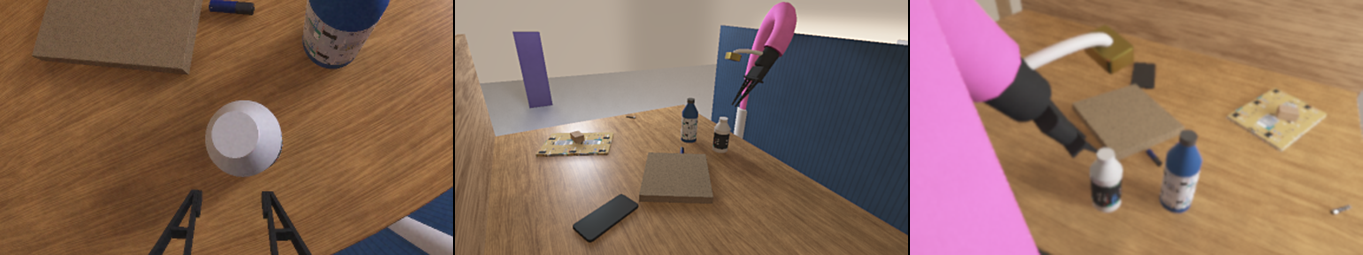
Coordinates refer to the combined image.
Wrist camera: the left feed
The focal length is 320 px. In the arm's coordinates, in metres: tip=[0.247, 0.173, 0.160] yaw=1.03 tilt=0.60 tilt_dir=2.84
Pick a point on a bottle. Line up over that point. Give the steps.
Bottle: at (243, 138)
Spot straight below the gripper: (259, 175)
Error right in the picture ≈ -0.001 m
Error up in the picture ≈ 0.030 m
Picture right, in the arm's axes = (cos(yaw), sin(yaw)) = (cos(1.03), sin(1.03)) = (0.515, 0.857)
Picture up, in the arm's axes = (-sin(yaw), cos(yaw)) = (-0.857, 0.515)
Move = error right × picture right + error up × picture up = -0.001 × (0.515, 0.857) + 0.030 × (-0.857, 0.515) = (-0.026, 0.015) m
Goal = tip + move = (0.247, 0.173) + (-0.026, 0.015) = (0.221, 0.188) m
Distance to move = √((-0.026)² + 0.015²) = 0.030 m
Lined up before moving (within 0.02 m)? 0.030 ≥ 0.02, so no
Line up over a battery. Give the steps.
Battery: at (231, 7)
Spot straight below the gripper: (259, 175)
Error right in the picture ≈ -0.030 m
Error up in the picture ≈ 0.180 m
Picture right, in the arm's axes = (cos(yaw), sin(yaw)) = (cos(1.03), sin(1.03)) = (0.515, 0.857)
Picture up, in the arm's axes = (-sin(yaw), cos(yaw)) = (-0.857, 0.515)
Move = error right × picture right + error up × picture up = -0.030 × (0.515, 0.857) + 0.180 × (-0.857, 0.515) = (-0.170, 0.067) m
Goal = tip + move = (0.247, 0.173) + (-0.170, 0.067) = (0.077, 0.240) m
Distance to move = √((-0.170)² + 0.067²) = 0.183 m
Lined up before moving (within 0.02 m)? 0.183 ≥ 0.02, so no
